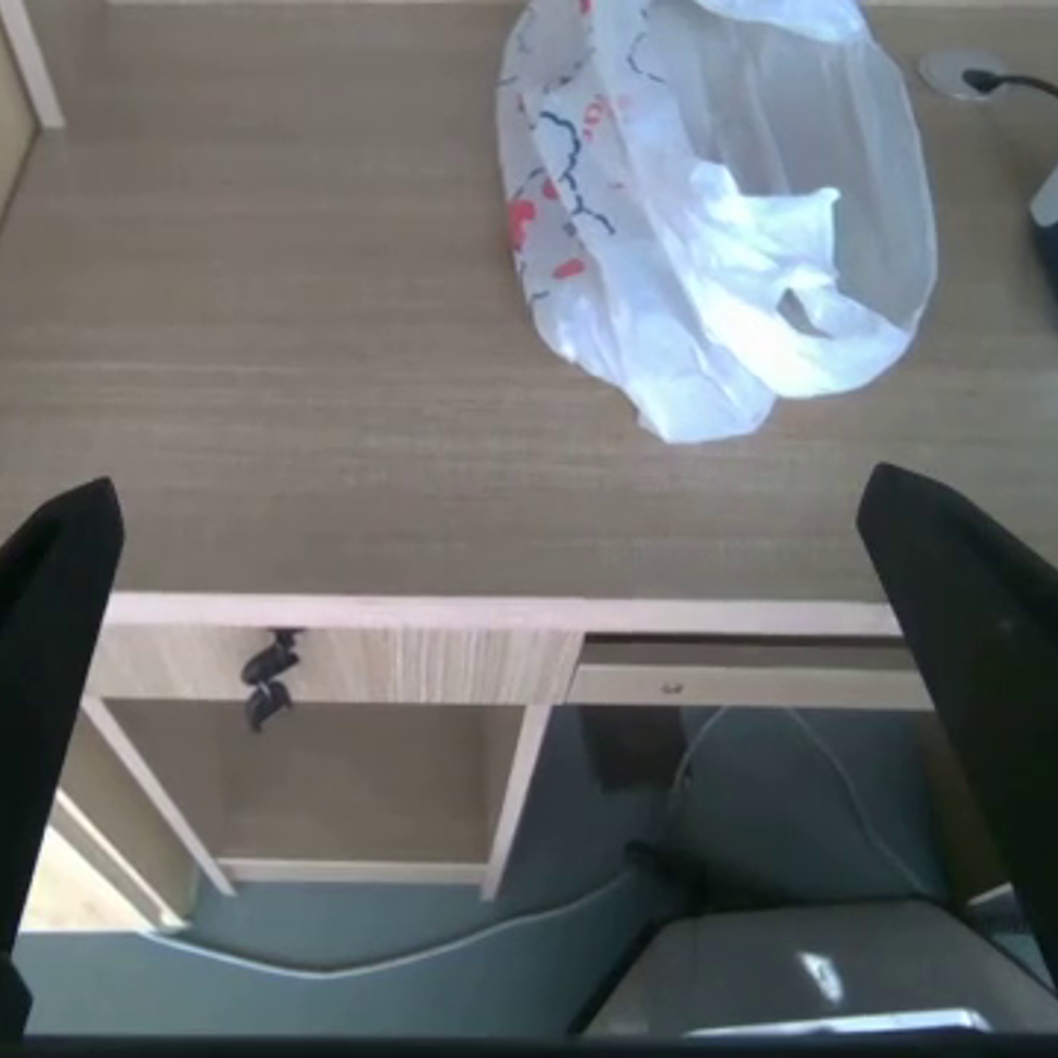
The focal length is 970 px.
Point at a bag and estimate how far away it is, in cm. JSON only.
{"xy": [792, 274], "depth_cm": 36.2}
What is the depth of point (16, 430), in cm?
45.2
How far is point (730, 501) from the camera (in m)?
0.43
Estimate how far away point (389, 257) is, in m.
0.52
